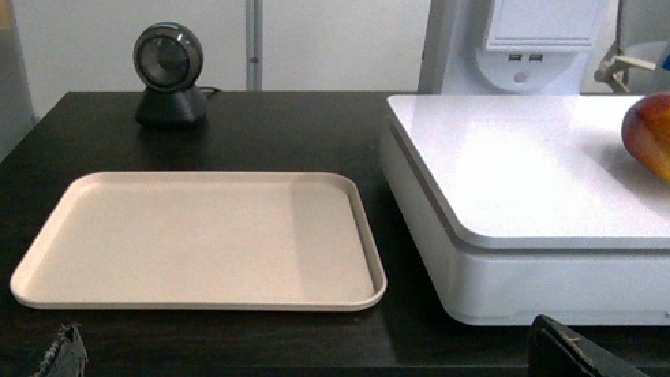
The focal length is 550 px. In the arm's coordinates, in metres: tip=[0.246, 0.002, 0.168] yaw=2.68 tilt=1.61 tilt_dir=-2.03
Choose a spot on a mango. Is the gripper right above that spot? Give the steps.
Mango: pixel (657, 137)
Going straight down, the gripper lands: below the picture
Offset right in the picture ~ 0.290 m
Offset up in the picture ~ 0.300 m
Picture right, in the arm's axes = (cos(yaw), sin(yaw)) = (cos(2.68), sin(2.68)) = (-0.895, 0.445)
Picture up, in the arm's axes = (-sin(yaw), cos(yaw)) = (-0.445, -0.895)
Move = offset right * picture right + offset up * picture up = 0.290 * (-0.895, 0.445) + 0.300 * (-0.445, -0.895) = (-0.393, -0.139) m
New position = tip + move = (0.246, 0.002) + (-0.393, -0.139) = (-0.147, -0.137) m
Distance to move = sqrt((-0.393)**2 + (-0.139)**2) = 0.417 m
Lined up (within 0.02 m)? 0.417 >= 0.02, so no
